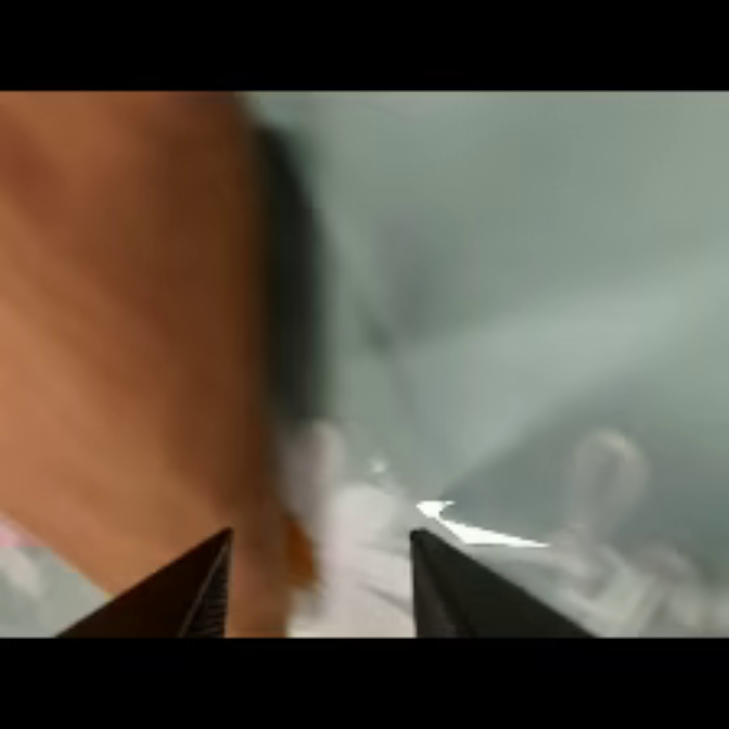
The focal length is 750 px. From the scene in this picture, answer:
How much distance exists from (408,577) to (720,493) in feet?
0.30

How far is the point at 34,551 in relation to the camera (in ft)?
1.44

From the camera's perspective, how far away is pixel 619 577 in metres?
0.15

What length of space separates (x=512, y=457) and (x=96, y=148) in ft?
0.36

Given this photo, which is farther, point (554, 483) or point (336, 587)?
point (336, 587)

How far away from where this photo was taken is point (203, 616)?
0.16 m

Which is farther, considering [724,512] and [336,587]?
[336,587]

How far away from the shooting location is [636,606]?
150 mm

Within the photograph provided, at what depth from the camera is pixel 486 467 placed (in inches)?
6.18

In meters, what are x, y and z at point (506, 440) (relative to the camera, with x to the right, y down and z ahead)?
(0.038, 0.007, 0.150)

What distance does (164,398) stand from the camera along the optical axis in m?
0.18

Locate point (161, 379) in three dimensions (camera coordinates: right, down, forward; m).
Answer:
(-0.038, -0.006, 0.180)

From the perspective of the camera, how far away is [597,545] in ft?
0.49

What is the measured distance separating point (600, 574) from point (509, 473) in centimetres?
2.7

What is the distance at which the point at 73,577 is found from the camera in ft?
1.35

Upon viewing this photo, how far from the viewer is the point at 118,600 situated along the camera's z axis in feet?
0.47

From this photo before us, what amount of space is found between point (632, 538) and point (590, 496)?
0.01 meters

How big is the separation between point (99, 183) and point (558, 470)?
0.376ft

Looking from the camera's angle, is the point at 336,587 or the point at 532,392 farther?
the point at 336,587

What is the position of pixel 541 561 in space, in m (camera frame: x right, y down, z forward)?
(0.049, 0.034, 0.162)
